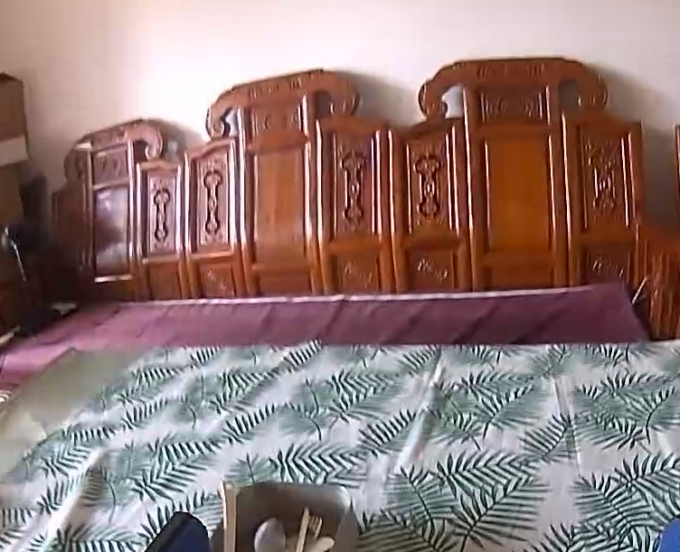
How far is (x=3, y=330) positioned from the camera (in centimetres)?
178.0

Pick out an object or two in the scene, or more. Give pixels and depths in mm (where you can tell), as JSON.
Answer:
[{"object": "fern-print tablecloth", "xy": [529, 443], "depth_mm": 620}, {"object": "grey rectangular tray", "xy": [339, 533]}]

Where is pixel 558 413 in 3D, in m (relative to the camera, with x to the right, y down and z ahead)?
(0.284, 0.177, 0.672)

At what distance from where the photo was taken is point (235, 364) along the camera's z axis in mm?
981

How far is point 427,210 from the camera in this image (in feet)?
5.114

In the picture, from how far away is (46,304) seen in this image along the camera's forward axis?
195.2 centimetres

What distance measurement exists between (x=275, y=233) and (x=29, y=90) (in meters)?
1.404

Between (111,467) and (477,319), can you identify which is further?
(477,319)

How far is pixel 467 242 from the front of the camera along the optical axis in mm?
1525

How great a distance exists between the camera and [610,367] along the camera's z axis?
30.16 inches

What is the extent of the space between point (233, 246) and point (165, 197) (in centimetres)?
33.7

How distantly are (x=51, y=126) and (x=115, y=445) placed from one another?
1800 millimetres

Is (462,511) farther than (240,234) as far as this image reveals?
No

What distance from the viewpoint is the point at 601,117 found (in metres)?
1.364

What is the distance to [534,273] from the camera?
1.464 meters

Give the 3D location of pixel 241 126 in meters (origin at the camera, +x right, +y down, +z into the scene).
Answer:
(-0.324, -0.484, 1.743)

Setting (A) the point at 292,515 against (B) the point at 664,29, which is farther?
(B) the point at 664,29

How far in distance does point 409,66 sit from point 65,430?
130.6cm
